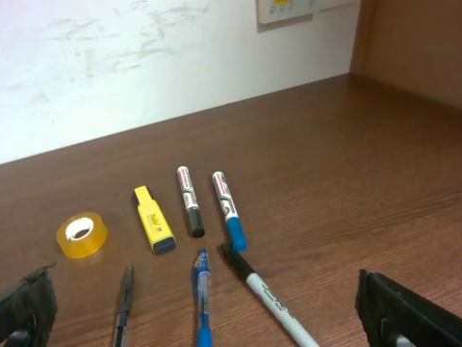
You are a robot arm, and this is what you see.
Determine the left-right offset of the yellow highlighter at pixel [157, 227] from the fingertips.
About 0.058 meters left.

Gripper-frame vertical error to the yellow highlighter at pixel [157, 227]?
It's 0.128 meters down.

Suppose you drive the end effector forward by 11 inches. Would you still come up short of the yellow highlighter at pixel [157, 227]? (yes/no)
No

